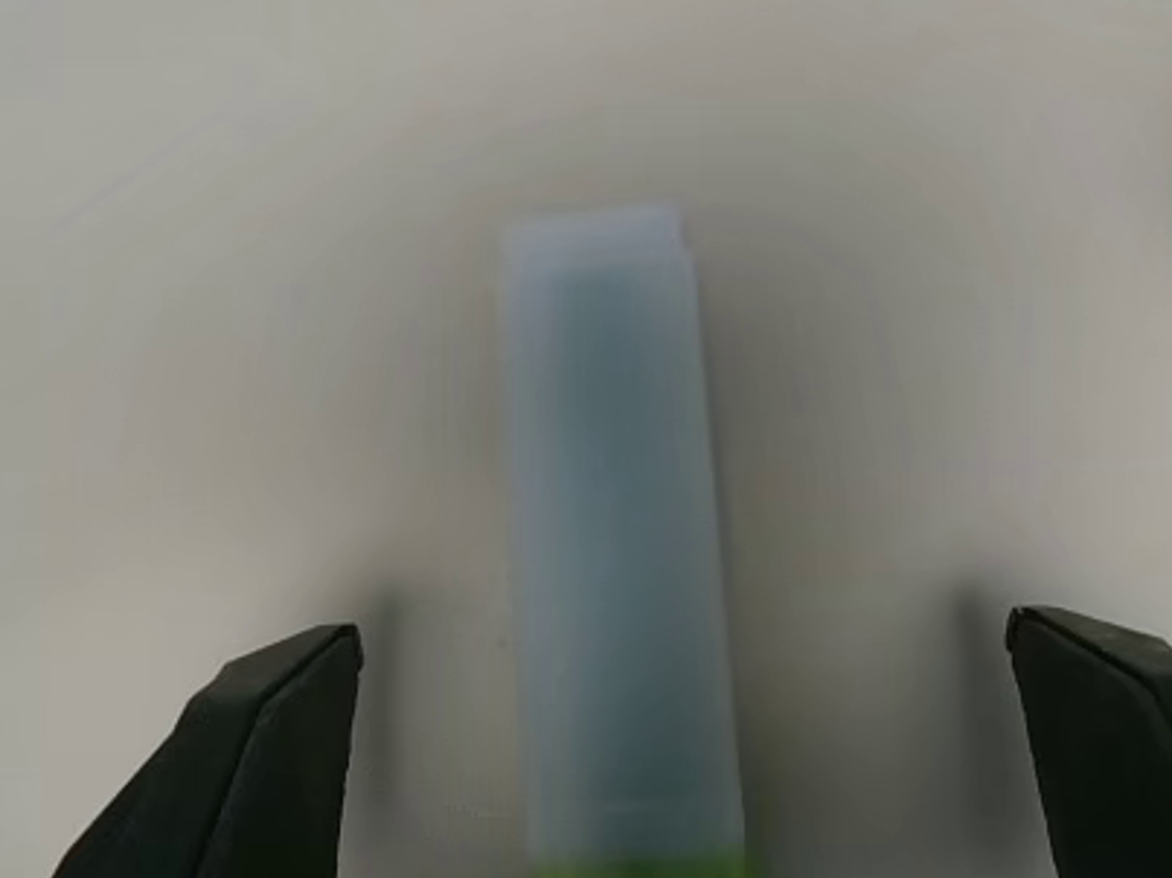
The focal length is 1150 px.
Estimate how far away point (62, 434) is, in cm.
15.0
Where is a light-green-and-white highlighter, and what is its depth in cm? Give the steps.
Pixel: (620, 754)
Edge pixels: (521, 674), (727, 660)
Size in the image = √((727 - 521)² + (674 - 660)²) = 206 px
Physical size ≈ 2.5 cm
Depth = focal length × physical size / size in the image = 1150 × 2.5 / 206 = 14.0 cm
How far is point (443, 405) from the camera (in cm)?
14.5
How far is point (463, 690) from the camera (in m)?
0.143
